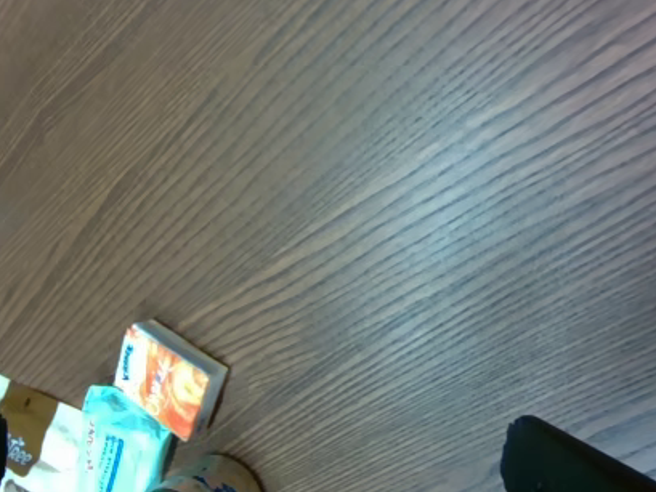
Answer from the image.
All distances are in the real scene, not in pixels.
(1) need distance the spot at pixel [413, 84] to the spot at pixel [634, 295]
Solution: about 0.156 metres
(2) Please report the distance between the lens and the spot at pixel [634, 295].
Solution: about 0.271 metres
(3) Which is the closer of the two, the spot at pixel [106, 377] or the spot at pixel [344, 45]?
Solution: the spot at pixel [344, 45]
